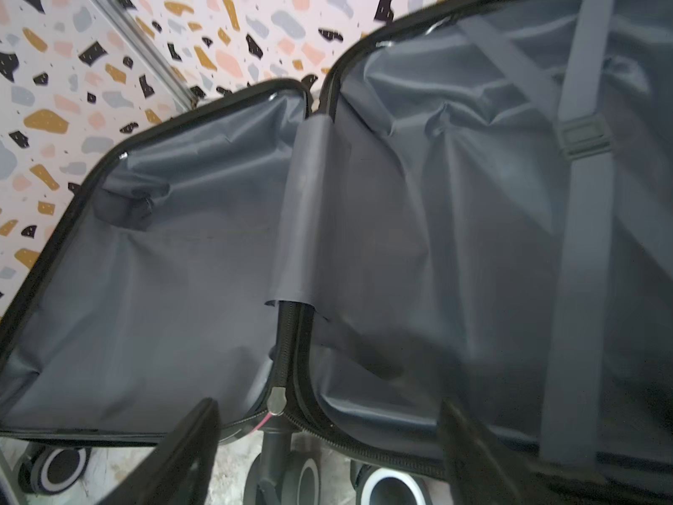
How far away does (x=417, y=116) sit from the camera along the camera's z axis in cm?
34.7

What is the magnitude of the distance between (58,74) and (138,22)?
0.620ft

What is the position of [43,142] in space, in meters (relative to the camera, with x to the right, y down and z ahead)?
(-0.572, -0.201, 0.534)

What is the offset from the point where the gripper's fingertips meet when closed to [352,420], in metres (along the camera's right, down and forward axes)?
(0.012, 0.052, 0.090)

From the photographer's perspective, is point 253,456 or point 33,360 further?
point 33,360

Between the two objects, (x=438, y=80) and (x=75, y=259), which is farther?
(x=75, y=259)

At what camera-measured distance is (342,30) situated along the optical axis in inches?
17.66

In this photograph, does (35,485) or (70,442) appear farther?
(35,485)

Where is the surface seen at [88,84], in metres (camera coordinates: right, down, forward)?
(-0.517, -0.327, 0.573)

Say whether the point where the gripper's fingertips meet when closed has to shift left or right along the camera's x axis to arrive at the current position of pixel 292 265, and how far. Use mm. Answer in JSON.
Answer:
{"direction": "left", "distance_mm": 34}

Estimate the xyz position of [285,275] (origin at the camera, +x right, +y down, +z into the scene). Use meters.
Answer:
(-0.042, 0.017, 0.228)

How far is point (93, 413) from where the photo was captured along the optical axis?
0.28 m

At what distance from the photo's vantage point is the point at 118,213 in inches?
19.40

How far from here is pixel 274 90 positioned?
1.297 feet

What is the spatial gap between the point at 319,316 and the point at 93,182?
49.2 cm

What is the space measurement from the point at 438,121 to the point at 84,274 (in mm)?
518

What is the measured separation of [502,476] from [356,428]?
0.440 feet

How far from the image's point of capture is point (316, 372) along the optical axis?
206 mm

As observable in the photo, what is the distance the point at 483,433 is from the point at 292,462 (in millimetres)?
219

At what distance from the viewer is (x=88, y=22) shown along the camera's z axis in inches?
21.75

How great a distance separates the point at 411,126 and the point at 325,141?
5.39 inches

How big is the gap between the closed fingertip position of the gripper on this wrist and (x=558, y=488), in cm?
14.3

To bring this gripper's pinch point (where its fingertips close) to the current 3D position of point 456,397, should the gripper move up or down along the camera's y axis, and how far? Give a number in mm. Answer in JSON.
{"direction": "down", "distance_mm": 61}

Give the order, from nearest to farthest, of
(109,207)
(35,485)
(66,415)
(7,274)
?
(66,415) → (35,485) → (109,207) → (7,274)

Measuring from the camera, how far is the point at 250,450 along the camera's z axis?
29.9 cm

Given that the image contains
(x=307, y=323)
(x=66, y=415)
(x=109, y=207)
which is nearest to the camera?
(x=307, y=323)

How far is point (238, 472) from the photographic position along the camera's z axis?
29.3cm
